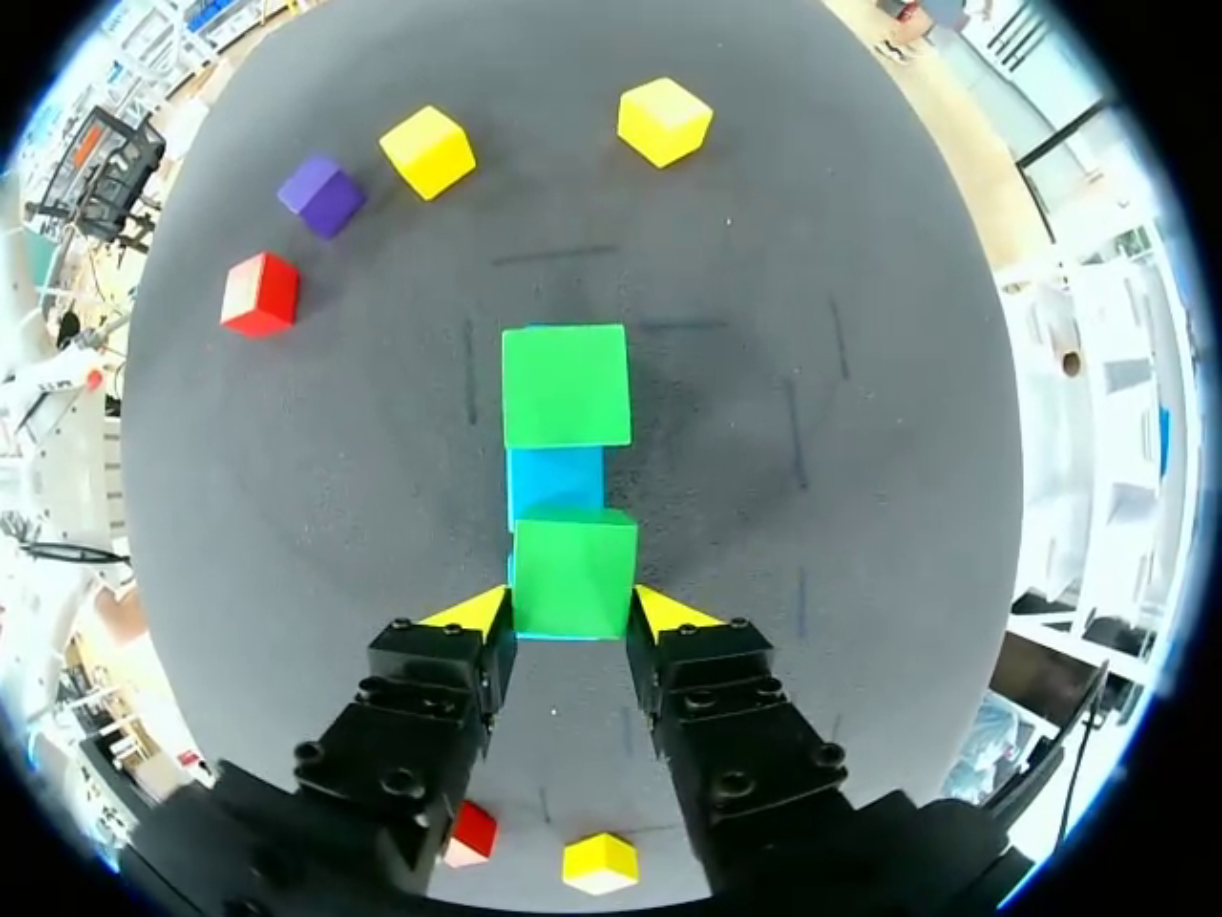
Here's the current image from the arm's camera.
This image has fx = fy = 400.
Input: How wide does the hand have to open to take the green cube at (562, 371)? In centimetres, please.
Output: That'd be about 3.0 cm.
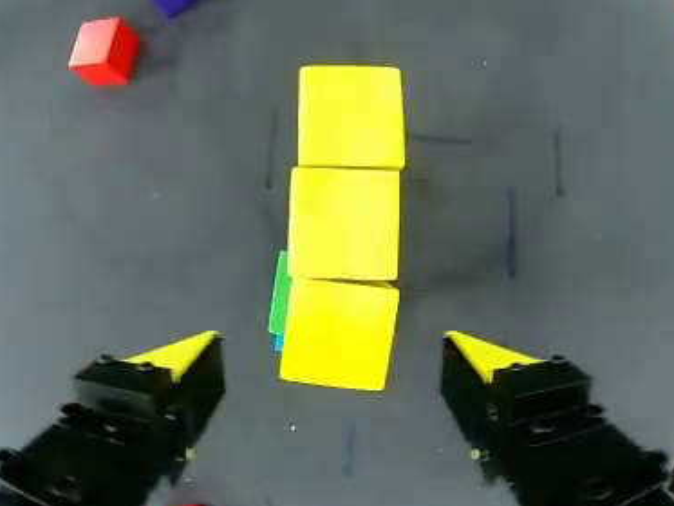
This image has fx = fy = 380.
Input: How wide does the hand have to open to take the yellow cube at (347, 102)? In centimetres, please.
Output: That'd be about 2.9 cm.
